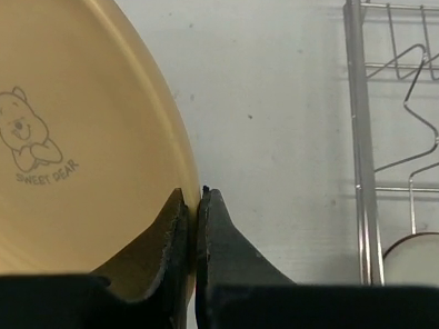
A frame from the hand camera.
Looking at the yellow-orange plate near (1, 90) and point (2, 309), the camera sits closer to point (2, 309).
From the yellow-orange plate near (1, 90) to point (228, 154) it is 0.224 meters.
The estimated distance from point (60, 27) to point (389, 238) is 0.298 meters.
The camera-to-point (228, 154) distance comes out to 0.371 meters.
